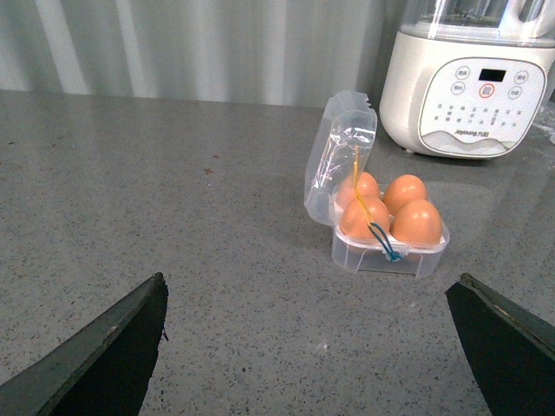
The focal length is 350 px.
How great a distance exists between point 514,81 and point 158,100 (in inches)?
25.31

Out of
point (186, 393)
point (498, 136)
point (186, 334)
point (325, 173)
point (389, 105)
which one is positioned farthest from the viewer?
point (389, 105)

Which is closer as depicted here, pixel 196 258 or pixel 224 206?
pixel 196 258

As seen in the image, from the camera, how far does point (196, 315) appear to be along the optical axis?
255mm

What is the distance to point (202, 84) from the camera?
2.396 ft

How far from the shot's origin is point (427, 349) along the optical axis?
0.239m

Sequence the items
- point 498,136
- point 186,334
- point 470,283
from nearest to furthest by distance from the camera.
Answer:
point 470,283
point 186,334
point 498,136

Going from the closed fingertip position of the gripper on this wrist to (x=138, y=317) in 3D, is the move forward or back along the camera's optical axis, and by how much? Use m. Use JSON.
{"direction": "back", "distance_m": 0.021}

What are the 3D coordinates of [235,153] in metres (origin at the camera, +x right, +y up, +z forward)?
(-0.062, 0.089, 0.515)

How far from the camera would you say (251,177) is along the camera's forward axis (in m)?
0.453

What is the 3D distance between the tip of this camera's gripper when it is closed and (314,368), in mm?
145

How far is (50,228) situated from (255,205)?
0.206 metres

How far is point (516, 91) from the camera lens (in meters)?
0.444

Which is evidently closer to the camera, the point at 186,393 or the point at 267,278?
the point at 186,393

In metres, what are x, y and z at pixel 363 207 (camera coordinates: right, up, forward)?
(0.072, 0.005, 0.289)

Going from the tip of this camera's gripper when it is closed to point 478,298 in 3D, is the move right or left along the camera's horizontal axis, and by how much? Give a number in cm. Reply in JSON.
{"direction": "right", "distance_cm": 4.3}

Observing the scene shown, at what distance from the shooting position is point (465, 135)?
478 millimetres

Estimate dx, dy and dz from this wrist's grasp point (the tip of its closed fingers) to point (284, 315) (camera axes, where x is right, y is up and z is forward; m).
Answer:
(-0.004, -0.055, 0.157)

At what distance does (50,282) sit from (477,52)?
1.730 feet

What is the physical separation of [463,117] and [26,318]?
1.731 feet

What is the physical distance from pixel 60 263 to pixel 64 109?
1.628 ft

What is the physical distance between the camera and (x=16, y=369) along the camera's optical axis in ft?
0.701

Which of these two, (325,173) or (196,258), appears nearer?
(325,173)

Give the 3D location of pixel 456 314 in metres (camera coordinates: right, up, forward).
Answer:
(0.051, -0.029, 0.098)

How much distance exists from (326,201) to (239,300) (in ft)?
0.355

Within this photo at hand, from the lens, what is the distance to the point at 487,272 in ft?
1.029

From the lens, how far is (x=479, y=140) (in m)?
0.480
